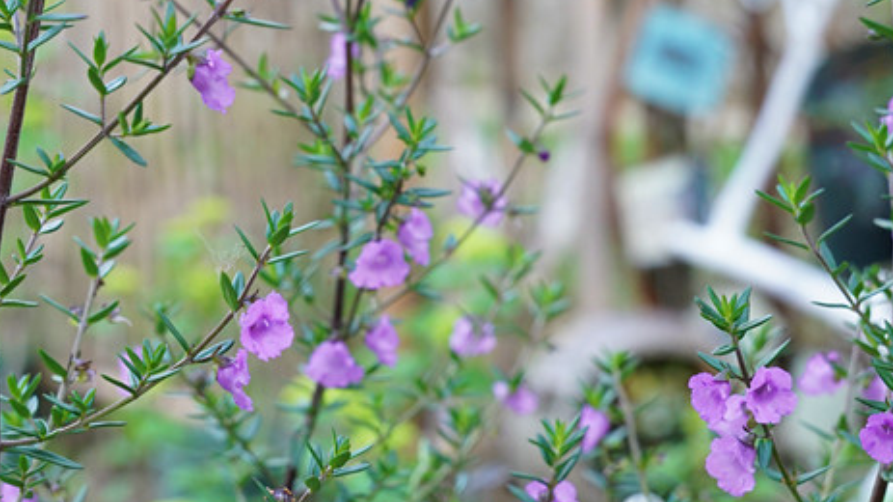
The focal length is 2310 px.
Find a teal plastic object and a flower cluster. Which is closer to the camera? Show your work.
Teal plastic object: at (679, 62), depth ≈ 198.7 cm
Flower cluster: at (739, 421), depth ≈ 62.6 cm
Depths: 62.6 < 198.7
Answer: flower cluster
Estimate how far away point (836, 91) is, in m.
1.89
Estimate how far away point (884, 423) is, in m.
0.64
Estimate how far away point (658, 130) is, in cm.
226.4
